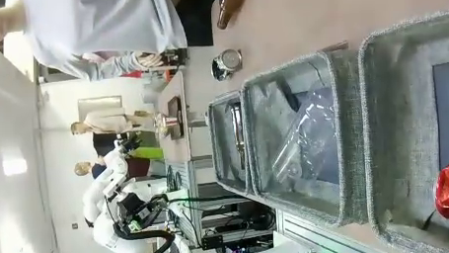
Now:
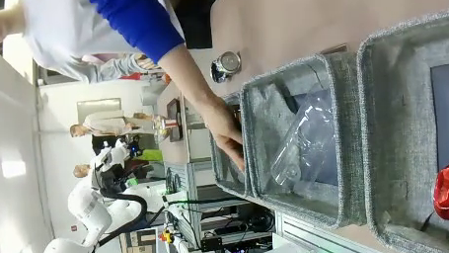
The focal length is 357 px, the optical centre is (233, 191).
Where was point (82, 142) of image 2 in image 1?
[83, 140]
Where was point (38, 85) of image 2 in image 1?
[39, 83]
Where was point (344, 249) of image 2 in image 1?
[345, 247]
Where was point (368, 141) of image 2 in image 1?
[370, 139]
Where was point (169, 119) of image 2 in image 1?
[170, 116]
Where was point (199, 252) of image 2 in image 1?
[200, 250]
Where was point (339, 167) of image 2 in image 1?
[341, 165]
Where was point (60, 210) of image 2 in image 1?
[61, 207]
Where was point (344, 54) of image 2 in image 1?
[346, 52]
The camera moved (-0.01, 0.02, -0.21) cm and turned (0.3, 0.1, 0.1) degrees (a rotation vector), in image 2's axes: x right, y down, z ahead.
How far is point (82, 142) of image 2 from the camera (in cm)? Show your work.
Match in image 1: (83, 140)
Lens distortion: too large to triangulate
Depth ≈ 511.2 cm
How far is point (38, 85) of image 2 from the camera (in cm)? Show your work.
Match in image 1: (39, 83)
Lens distortion: too large to triangulate
Depth ≈ 489.1 cm
